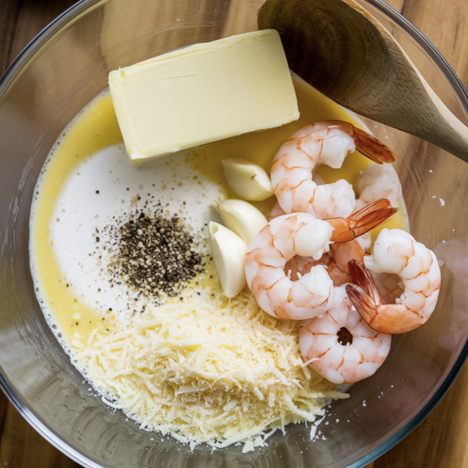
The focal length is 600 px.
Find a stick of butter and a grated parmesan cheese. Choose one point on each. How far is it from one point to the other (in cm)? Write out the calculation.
Stick of butter: pixel (202, 94), depth ≈ 29.7 cm
Grated parmesan cheese: pixel (205, 372), depth ≈ 28.6 cm
Difference in the image plane ≈ 13.5 cm
Depth difference = 29.7 - 28.6 = 1.1 cm
Total distance = sqrt(difference in the image plane^2 + depth difference^2) = sqrt(13.5^2 + 1.1^2) = 13.5 cm
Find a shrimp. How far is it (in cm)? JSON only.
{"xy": [303, 245], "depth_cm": 28.0}
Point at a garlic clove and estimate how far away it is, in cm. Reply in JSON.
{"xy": [228, 258], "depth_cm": 29.8}
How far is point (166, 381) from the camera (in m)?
0.298
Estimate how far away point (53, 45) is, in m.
0.298
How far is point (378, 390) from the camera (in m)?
0.308
